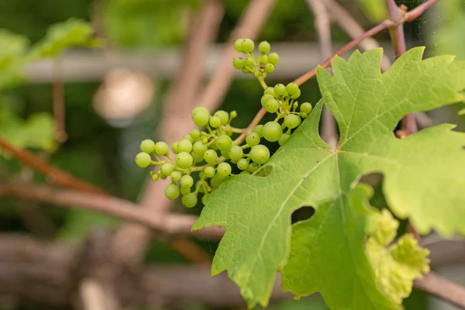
> For my depth test, please say which of the green vine leaf @ [64, 39] and the bunch of grapes @ [219, 141] is the farther object.
The green vine leaf
